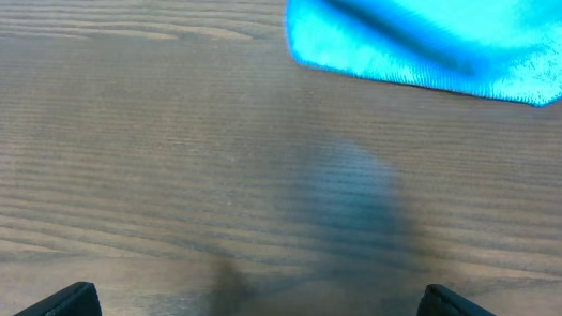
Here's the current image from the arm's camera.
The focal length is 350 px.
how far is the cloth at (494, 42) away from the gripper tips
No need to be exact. Estimated at 0.26 metres.
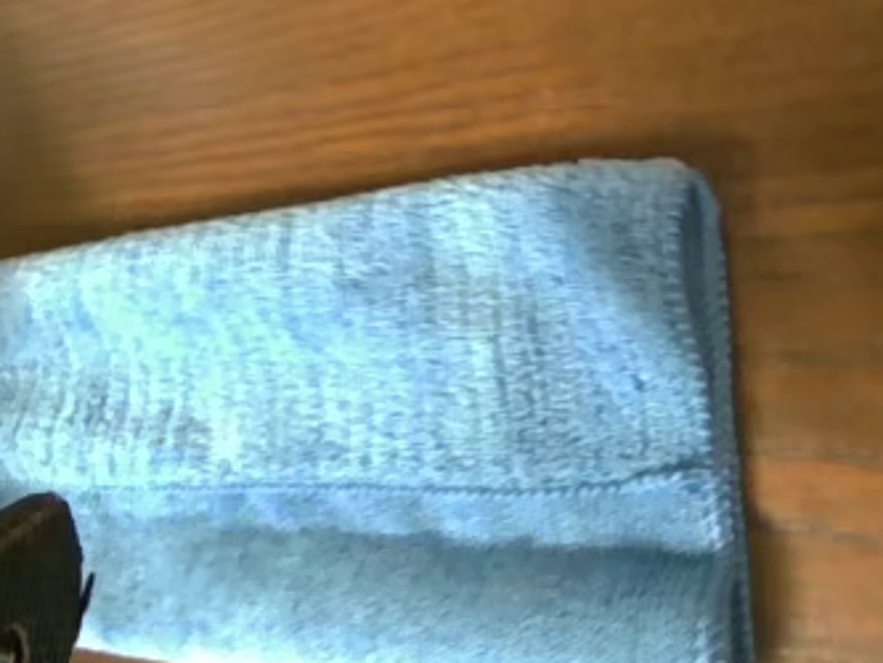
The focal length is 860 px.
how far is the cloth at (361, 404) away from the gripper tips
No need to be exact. Estimated at 0.11 metres.
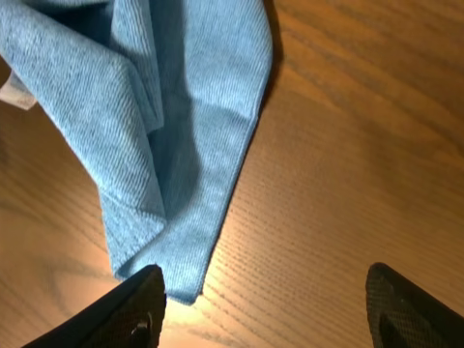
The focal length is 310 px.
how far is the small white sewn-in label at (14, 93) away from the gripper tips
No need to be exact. Estimated at 0.28 metres.
